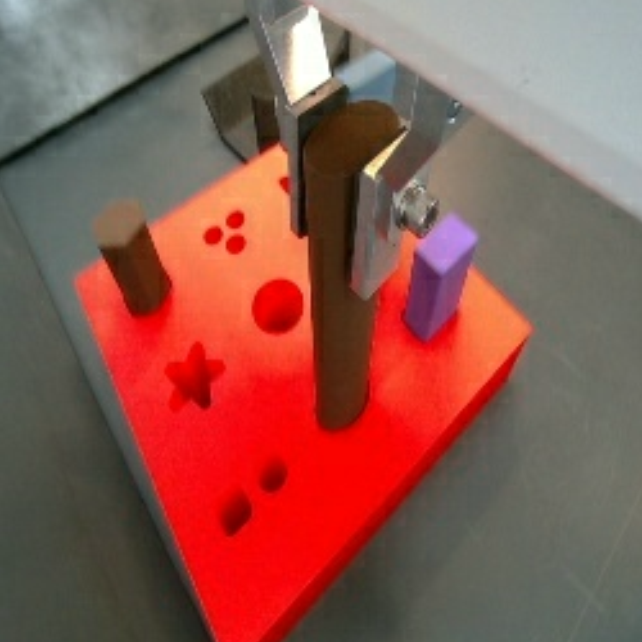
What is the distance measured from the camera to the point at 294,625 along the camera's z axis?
227 mm

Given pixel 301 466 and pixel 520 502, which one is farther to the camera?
pixel 520 502

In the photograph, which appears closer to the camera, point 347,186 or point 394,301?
point 347,186

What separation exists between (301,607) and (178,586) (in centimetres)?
7.7

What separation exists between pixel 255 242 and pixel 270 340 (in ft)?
0.224

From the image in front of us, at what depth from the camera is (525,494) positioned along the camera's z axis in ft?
0.858

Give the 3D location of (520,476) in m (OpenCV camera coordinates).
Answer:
(0.132, 0.078, 0.267)

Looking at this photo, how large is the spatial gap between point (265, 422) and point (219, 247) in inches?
4.55

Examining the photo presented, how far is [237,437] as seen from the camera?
0.764ft

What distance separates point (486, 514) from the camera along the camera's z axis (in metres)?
0.256

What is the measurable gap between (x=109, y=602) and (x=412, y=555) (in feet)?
0.564

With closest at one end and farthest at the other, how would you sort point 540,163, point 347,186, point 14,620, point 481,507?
point 347,186, point 14,620, point 481,507, point 540,163

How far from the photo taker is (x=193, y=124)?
0.458 meters

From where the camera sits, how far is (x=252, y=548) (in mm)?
206

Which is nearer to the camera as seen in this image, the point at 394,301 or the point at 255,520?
the point at 255,520

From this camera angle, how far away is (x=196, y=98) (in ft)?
1.580

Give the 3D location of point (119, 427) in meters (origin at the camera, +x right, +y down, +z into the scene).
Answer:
(-0.147, 0.059, 0.290)

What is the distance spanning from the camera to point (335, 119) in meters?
0.128

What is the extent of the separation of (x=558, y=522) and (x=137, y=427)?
0.264 meters

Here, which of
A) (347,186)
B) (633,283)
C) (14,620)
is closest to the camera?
(347,186)

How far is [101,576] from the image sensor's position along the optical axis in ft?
0.698

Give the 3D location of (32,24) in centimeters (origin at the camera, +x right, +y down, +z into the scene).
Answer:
(-32.2, -24.8, 44.2)

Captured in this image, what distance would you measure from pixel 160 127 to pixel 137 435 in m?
0.321
